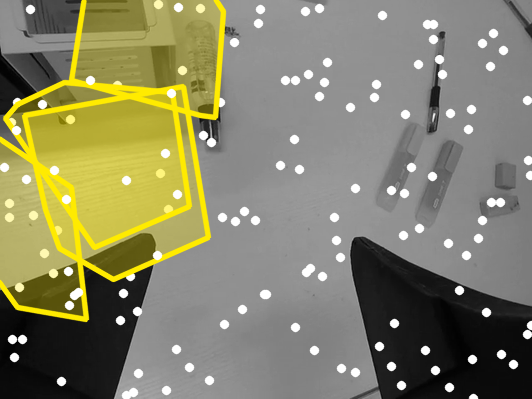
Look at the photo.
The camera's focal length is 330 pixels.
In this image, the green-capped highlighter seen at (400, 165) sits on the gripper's right.
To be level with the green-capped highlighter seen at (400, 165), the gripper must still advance 21.1 centimetres.
